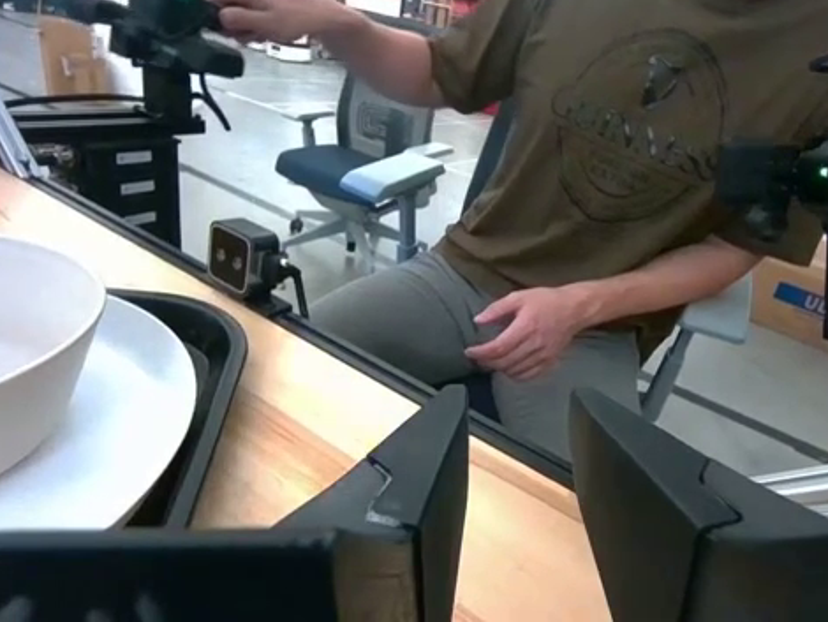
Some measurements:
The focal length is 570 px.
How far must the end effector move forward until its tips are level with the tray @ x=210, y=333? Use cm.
23.2 cm
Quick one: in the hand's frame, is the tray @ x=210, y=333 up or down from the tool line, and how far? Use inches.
3.1 in down
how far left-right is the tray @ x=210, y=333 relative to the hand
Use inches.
6.8 in left
